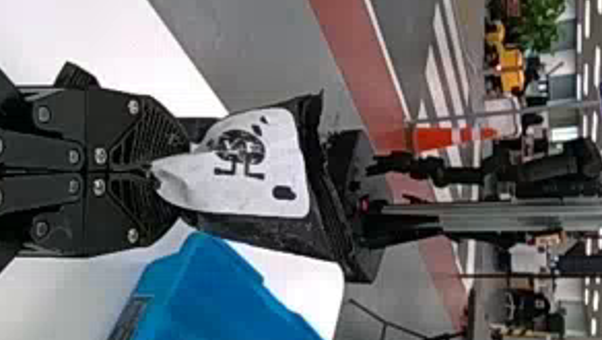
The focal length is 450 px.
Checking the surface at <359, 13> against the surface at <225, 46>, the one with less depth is the surface at <225, 46>.
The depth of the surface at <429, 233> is 1.95 meters.
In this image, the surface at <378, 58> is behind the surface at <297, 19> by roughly 1.09 meters.
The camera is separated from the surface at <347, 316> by 2.69 meters.
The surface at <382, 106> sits 3.45 meters from the camera.
